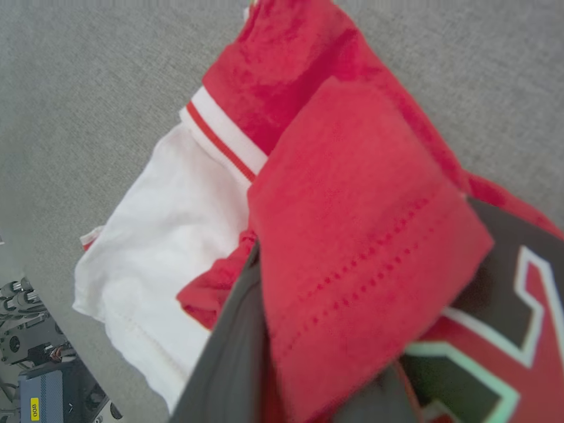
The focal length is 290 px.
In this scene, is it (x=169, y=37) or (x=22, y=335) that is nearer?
(x=169, y=37)

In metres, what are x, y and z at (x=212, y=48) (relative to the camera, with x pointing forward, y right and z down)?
(0.148, -0.036, -0.085)

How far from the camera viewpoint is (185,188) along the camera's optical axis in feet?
0.355

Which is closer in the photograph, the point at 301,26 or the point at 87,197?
the point at 301,26

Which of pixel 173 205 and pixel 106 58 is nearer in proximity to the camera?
pixel 173 205

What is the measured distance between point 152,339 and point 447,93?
0.161m

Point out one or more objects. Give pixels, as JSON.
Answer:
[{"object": "yellow sticker", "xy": [35, 410]}]

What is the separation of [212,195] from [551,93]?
0.133m

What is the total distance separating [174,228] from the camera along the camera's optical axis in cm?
11.5

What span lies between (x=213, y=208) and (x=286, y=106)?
1.80 inches

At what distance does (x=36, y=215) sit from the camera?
189mm

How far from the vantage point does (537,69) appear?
104 millimetres

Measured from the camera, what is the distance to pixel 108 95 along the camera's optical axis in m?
0.169

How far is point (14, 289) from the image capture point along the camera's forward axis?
415 millimetres

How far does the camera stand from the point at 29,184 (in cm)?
19.2

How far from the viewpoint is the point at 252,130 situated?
0.103 m

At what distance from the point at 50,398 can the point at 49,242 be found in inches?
14.58

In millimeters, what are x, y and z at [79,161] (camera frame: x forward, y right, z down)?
(174, -122, -30)
